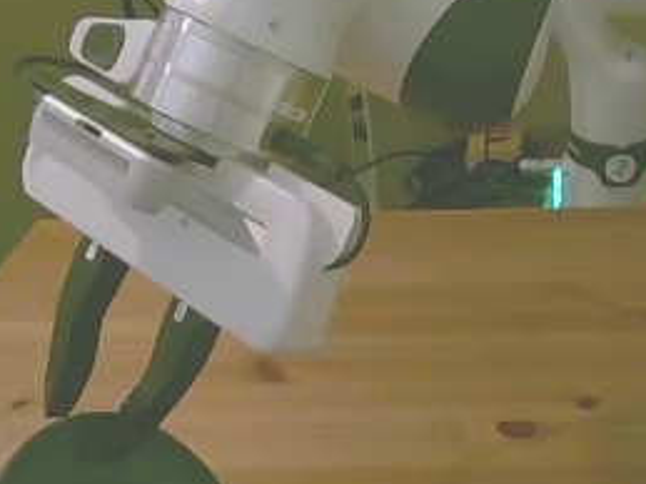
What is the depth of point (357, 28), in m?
0.511
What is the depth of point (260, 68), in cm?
43.6
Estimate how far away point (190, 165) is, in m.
0.452
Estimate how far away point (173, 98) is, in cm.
43.7
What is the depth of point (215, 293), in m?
0.449
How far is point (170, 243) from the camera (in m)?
0.464
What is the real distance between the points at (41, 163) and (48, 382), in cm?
11.5
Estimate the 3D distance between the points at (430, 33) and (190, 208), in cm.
15.2
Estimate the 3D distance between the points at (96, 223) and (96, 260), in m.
0.021
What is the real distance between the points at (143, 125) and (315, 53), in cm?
9.2
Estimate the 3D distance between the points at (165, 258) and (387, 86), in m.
0.154
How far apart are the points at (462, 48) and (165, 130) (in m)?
0.155
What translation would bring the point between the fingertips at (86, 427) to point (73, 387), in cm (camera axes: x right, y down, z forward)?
-1.3, -1.9, 1.5
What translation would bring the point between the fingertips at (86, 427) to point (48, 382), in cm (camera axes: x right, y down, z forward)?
-1.9, -2.4, -0.1
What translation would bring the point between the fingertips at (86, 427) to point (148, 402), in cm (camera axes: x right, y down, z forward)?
4.3, -1.7, -3.2
